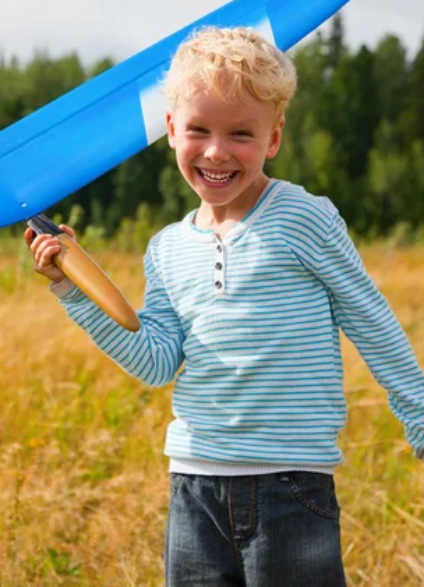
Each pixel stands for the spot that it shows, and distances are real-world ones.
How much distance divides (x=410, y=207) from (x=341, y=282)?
30337 mm

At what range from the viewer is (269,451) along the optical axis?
5.36 ft

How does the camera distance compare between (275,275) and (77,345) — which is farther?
(77,345)

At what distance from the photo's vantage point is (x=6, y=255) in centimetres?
1241

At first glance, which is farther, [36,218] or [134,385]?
[134,385]

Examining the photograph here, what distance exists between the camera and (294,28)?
1.86m

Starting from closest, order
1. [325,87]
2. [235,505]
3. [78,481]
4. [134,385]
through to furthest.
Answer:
[235,505] → [78,481] → [134,385] → [325,87]

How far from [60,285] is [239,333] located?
0.33 metres

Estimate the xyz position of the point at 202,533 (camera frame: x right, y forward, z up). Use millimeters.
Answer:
(-16, 1669, -420)

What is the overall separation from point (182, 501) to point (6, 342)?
8.55 feet

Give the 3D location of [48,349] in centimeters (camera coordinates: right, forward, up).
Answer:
(-71, 412, -24)

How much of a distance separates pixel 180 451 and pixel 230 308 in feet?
0.90

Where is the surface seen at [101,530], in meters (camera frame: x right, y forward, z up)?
(-0.29, 2.46, -0.61)

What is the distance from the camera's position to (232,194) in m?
1.69

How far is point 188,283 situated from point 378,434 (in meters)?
2.06

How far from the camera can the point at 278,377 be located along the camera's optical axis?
1.66 metres

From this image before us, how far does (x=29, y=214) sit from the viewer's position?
1664mm

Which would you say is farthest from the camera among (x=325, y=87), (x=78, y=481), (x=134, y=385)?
(x=325, y=87)

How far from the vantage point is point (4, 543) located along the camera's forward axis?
2.22 meters

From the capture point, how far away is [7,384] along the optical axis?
12.4 ft

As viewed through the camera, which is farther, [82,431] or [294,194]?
[82,431]

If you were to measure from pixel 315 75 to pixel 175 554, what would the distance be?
34.5 m

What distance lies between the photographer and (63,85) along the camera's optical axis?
3396 cm
